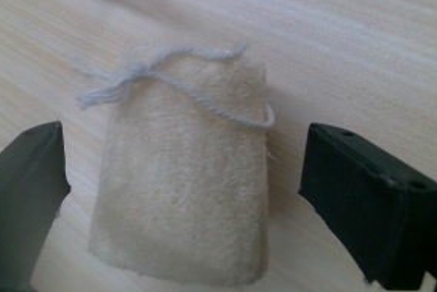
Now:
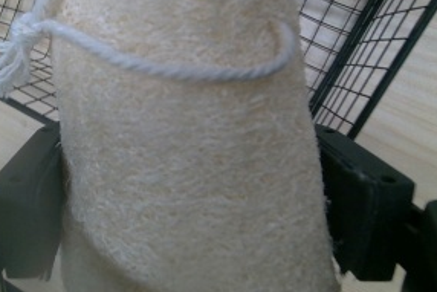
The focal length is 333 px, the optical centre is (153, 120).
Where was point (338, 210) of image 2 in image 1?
on the gripper
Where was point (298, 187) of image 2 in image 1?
moved
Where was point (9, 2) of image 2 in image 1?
out of view
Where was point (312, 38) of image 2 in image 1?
out of view
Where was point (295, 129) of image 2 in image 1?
moved
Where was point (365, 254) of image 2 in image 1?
on the gripper
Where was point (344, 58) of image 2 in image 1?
out of view
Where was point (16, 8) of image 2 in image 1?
out of view
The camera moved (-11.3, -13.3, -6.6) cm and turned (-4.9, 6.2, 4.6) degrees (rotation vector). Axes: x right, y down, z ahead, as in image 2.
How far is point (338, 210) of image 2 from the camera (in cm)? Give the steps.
Match in image 1: it moves with the camera, so can't triangulate
Depth by eye ~ 7.8 cm
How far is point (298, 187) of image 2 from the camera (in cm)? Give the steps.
Match in image 1: it moved, so can't triangulate
Depth by eye ~ 6.8 cm
